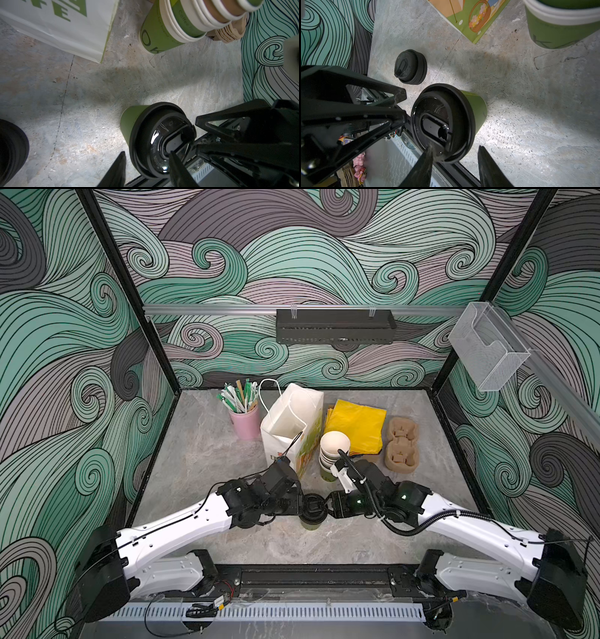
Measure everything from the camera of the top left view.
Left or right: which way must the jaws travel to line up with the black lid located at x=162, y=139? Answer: Right
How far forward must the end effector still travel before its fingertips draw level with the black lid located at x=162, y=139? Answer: 0.017 meters
